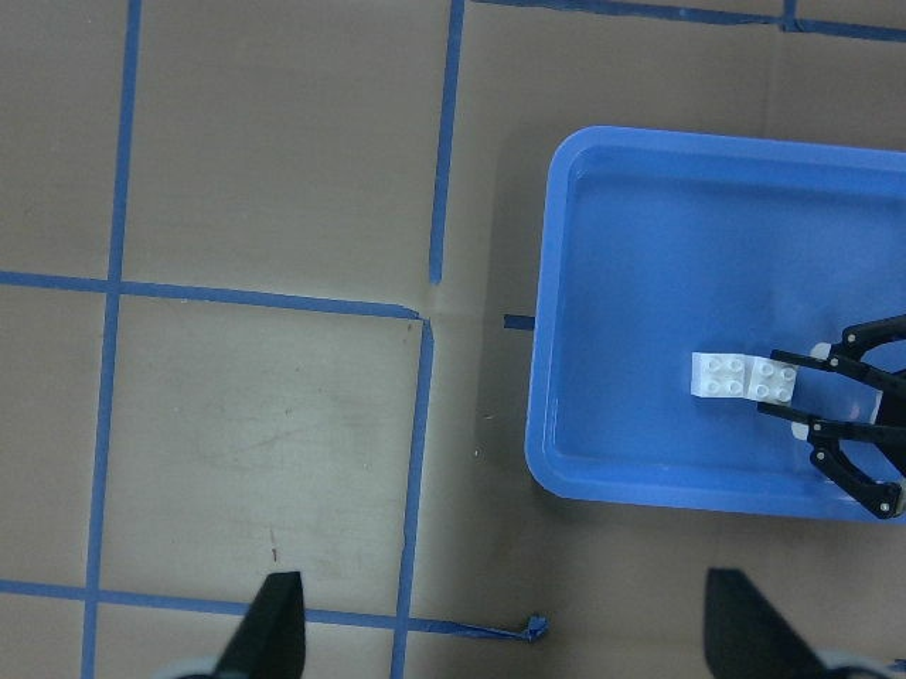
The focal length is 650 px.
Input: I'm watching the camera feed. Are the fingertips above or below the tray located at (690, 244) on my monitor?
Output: Below.
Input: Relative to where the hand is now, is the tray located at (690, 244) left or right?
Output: Right.
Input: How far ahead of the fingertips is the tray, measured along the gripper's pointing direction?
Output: 0.344 meters.
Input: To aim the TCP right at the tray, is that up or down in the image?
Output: Up.
